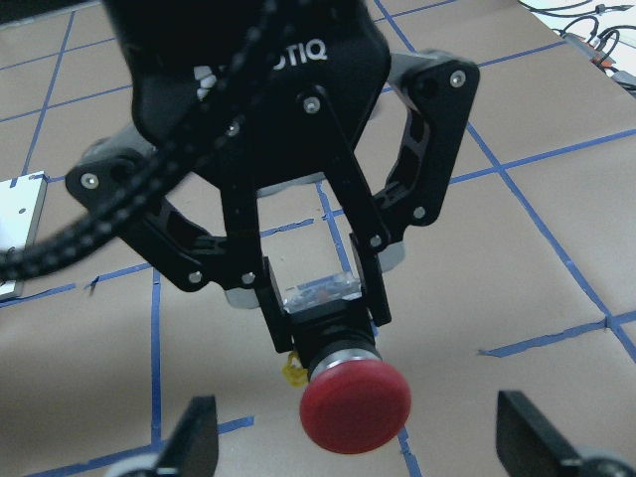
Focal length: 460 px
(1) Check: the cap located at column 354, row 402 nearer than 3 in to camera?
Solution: No.
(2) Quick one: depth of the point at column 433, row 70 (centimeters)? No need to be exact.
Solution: 15 cm.
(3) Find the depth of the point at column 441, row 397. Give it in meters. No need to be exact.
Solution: 0.45 m.
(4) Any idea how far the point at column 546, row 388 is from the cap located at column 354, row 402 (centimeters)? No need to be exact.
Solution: 36 cm.
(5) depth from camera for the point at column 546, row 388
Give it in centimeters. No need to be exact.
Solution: 44 cm.
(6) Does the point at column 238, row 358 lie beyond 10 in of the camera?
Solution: Yes.
